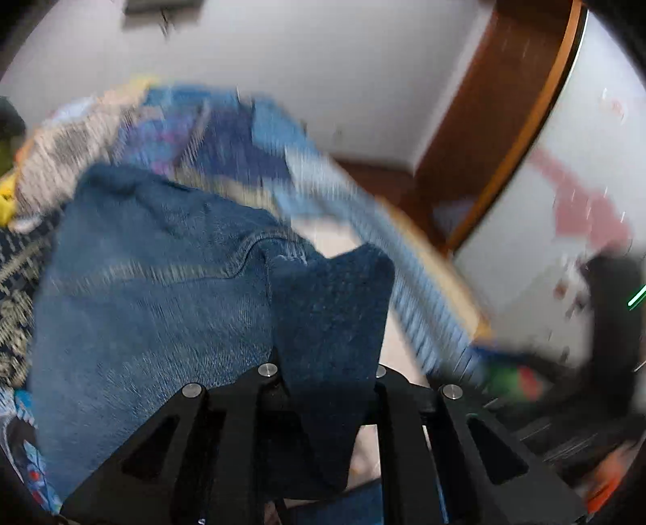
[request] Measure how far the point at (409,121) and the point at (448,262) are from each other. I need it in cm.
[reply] 124.4 centimetres
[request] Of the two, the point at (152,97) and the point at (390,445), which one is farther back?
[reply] the point at (152,97)
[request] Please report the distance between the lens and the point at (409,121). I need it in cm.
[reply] 170.8 centimetres
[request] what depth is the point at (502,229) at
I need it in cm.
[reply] 93.4 centimetres
